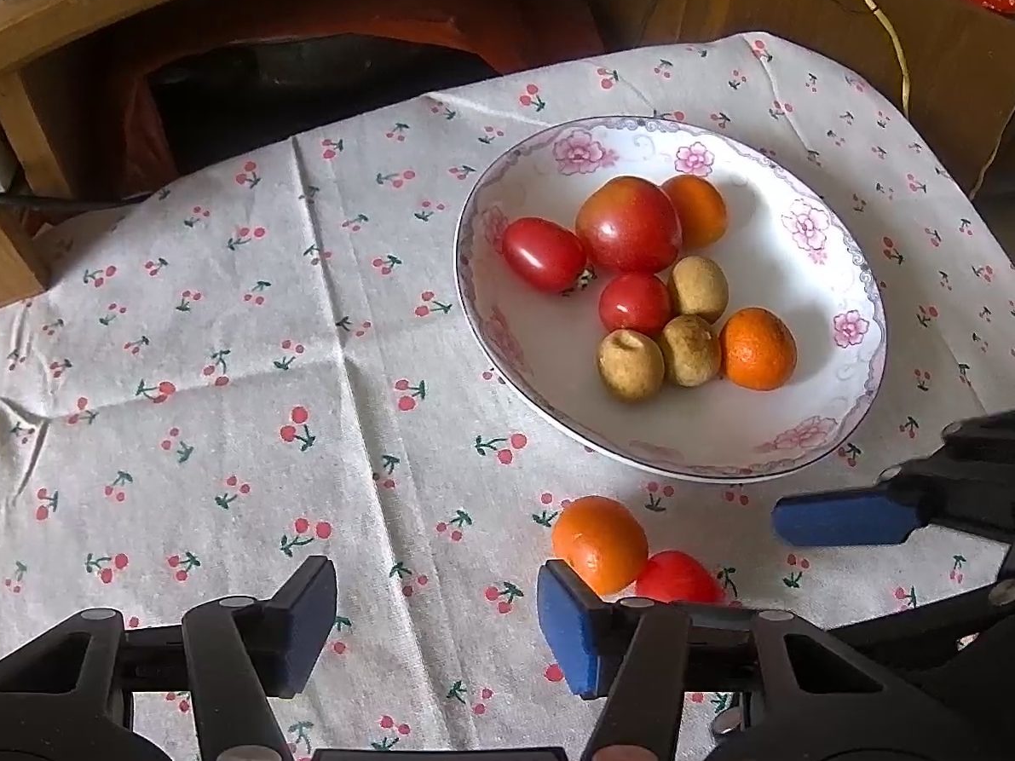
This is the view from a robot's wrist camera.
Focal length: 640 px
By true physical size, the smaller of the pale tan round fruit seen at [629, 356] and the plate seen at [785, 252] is the pale tan round fruit.
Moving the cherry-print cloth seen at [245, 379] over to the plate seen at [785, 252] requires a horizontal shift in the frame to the right.
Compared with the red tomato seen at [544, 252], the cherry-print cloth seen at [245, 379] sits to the left in the photo.
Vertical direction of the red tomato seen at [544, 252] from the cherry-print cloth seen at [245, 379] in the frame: up
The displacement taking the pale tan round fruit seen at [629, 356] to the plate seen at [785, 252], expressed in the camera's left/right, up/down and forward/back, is 0.10 m right, 0.06 m up and 0.04 m forward.
